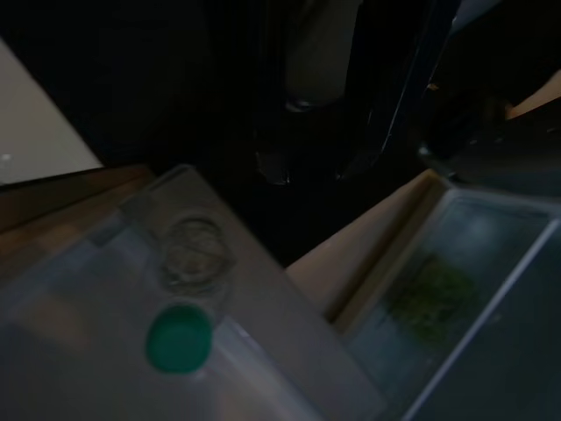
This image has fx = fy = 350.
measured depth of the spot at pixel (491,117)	13.2 inches
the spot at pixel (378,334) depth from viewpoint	25.4 inches
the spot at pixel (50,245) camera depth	9.3 inches
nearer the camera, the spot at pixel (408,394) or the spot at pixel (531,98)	the spot at pixel (408,394)
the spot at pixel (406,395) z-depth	20.7 inches
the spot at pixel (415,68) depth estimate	2.8 inches
